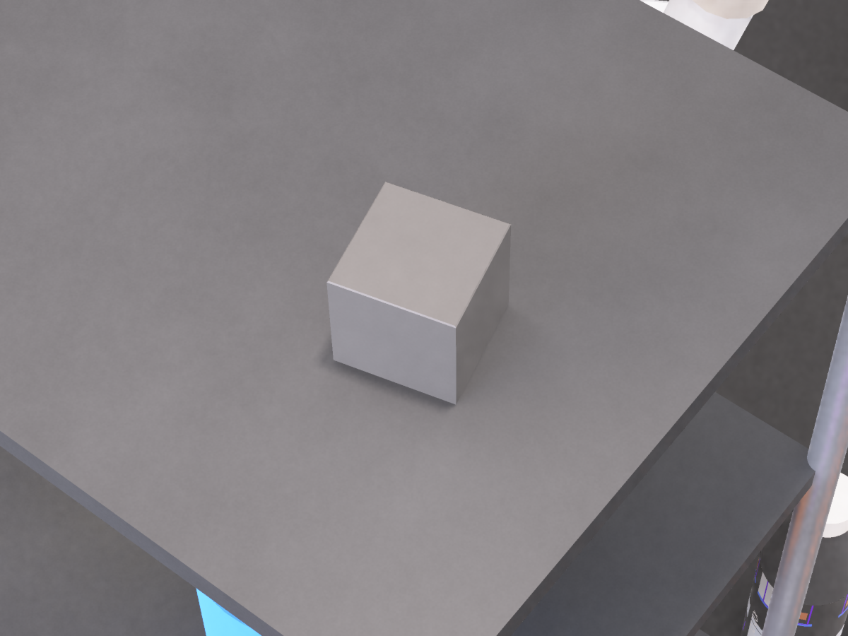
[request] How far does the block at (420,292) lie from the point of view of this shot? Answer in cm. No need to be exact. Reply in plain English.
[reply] Maybe 56 centimeters.
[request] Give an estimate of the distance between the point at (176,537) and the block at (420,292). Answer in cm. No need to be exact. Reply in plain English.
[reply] Around 9 centimeters.
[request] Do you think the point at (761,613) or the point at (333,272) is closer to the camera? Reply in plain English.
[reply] The point at (333,272) is nearer.
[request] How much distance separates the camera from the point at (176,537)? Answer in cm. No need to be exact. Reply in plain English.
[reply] About 56 centimeters from the camera.
